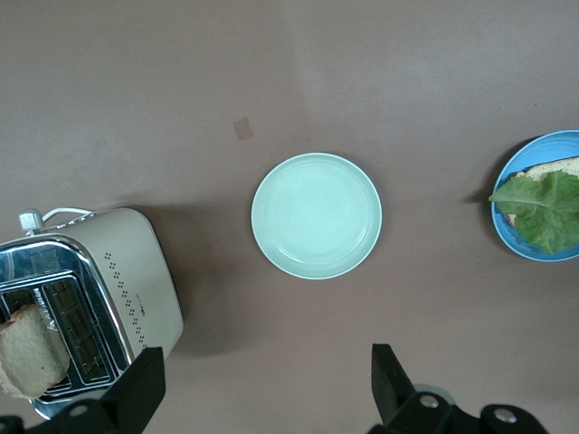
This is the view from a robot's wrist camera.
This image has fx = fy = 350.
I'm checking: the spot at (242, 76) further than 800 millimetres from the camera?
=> no
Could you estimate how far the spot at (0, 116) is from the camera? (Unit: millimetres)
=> Maybe 541 millimetres.
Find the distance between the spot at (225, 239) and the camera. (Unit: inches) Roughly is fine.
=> Approximately 23 inches.
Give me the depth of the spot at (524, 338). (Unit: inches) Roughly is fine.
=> Its depth is about 23 inches.
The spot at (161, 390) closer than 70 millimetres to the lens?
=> no
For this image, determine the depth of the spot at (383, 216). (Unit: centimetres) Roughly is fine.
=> Depth: 55 centimetres.
